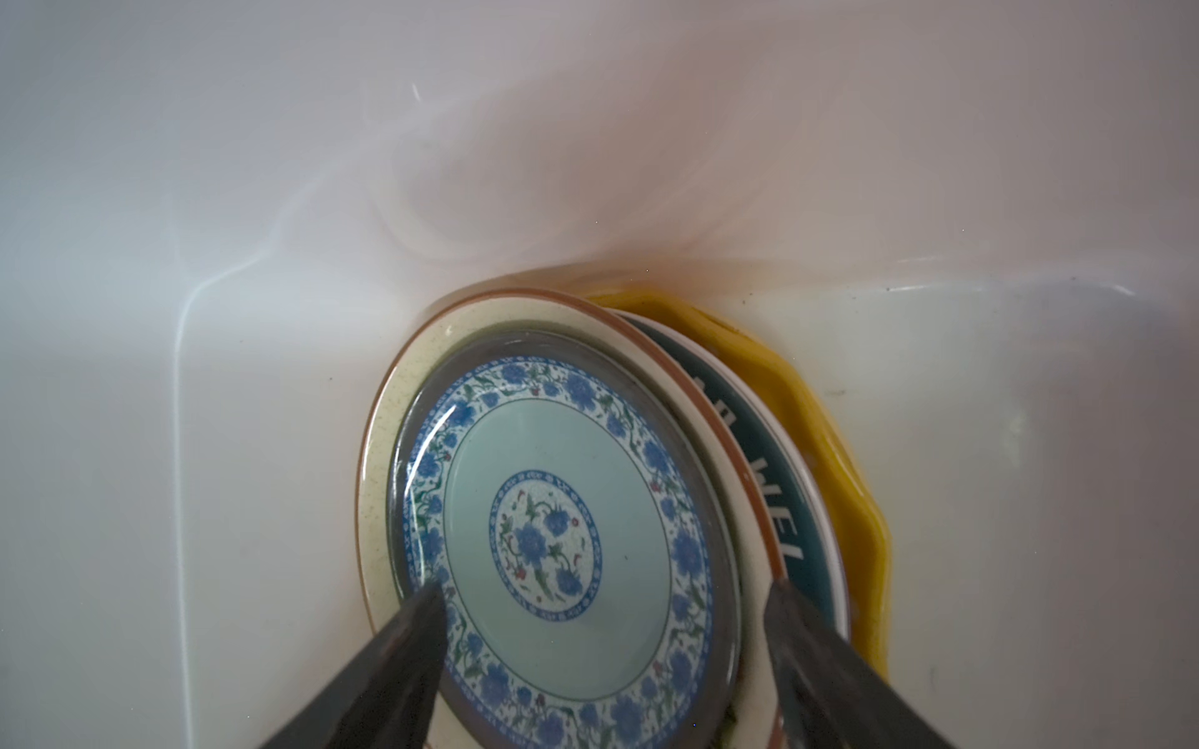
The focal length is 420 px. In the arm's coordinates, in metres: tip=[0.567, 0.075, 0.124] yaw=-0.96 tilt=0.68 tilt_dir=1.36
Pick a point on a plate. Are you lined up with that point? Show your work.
Plate: pixel (784, 477)
Going straight down, the gripper lands at: (669, 541)
Error right in the picture ≈ 0.033 m
Error up in the picture ≈ 0.022 m
Picture right, in the arm's axes = (cos(yaw), sin(yaw)) = (cos(-0.96), sin(-0.96)) = (0.574, -0.819)
Picture up, in the arm's axes = (-sin(yaw), cos(yaw)) = (0.819, 0.574)
Move = error right × picture right + error up × picture up = 0.033 × (0.574, -0.819) + 0.022 × (0.819, 0.574) = (0.037, -0.014) m
Target = tip + move = (0.567, 0.075) + (0.037, -0.014) = (0.604, 0.061) m
Distance to move = √(0.037² + (-0.014)²) = 0.040 m
Lined up (within 0.02 m)? 0.040 ≥ 0.02, so no
